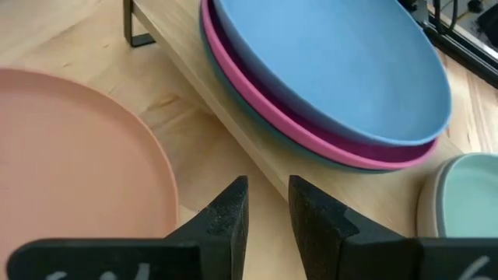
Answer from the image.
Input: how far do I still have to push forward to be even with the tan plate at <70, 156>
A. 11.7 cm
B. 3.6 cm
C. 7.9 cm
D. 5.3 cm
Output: D. 5.3 cm
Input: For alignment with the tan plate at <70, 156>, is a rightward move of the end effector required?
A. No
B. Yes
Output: A. No
